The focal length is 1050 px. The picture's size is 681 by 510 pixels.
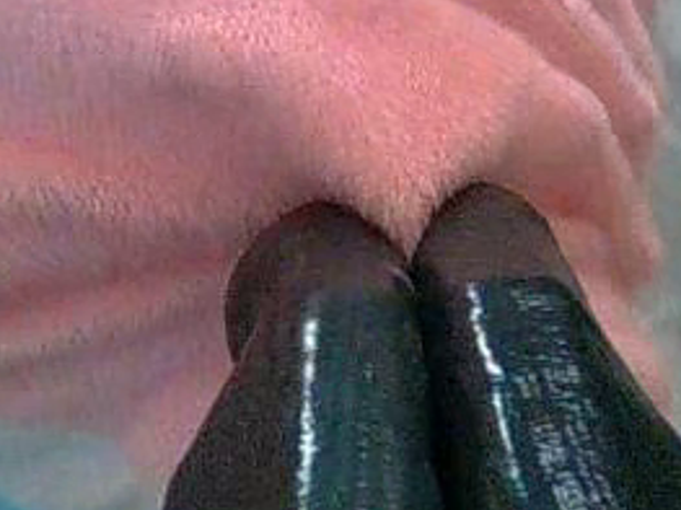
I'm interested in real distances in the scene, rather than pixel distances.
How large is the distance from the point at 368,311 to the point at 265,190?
0.025m

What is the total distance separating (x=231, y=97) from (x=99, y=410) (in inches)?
1.42

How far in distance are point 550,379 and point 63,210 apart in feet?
0.163

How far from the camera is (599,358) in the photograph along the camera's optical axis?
67mm

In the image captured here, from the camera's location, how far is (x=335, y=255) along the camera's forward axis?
0.259 feet

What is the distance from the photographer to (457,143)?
89mm

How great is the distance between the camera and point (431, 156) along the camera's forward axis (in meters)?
0.087

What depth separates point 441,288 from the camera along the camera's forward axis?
7.5 cm

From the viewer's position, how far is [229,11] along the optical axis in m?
0.093

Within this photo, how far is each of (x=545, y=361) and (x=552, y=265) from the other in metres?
0.012

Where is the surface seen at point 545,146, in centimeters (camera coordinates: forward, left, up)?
(9.8, -1.9, 1.0)

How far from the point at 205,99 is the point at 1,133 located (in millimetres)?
20

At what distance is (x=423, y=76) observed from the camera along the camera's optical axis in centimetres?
9.2

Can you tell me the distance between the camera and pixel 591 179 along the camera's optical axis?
107 millimetres

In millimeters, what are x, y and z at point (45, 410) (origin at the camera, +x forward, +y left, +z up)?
(107, 30, -16)

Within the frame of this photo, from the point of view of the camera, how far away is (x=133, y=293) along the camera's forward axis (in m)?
0.099

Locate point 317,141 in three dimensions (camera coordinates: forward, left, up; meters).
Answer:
(0.088, 0.002, 0.010)
